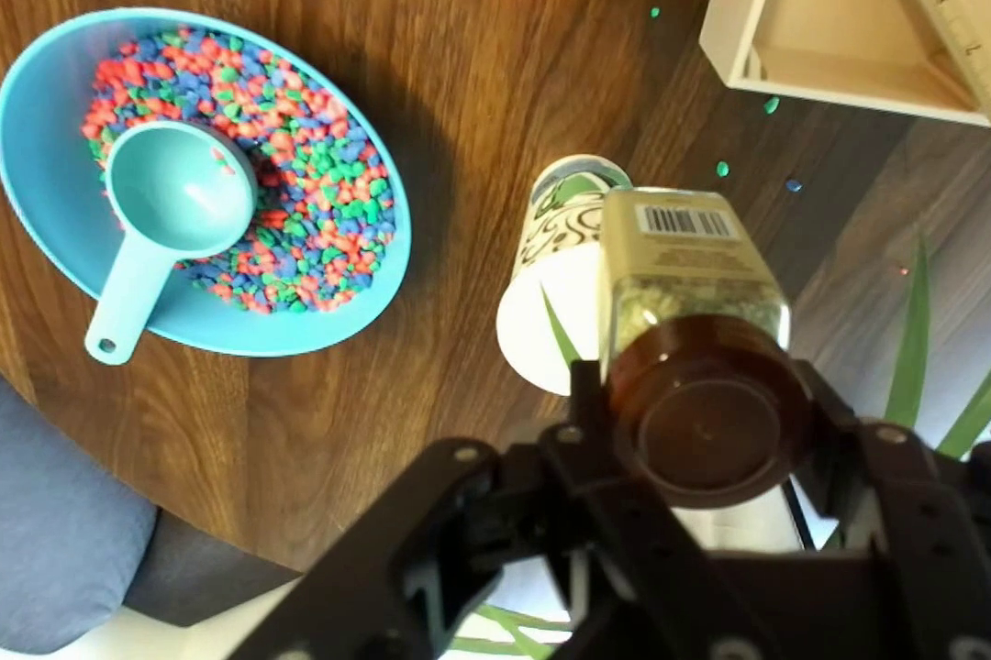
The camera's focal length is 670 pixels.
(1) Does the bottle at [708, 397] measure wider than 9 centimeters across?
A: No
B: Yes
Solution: A
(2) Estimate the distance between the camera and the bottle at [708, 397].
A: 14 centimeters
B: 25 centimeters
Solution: A
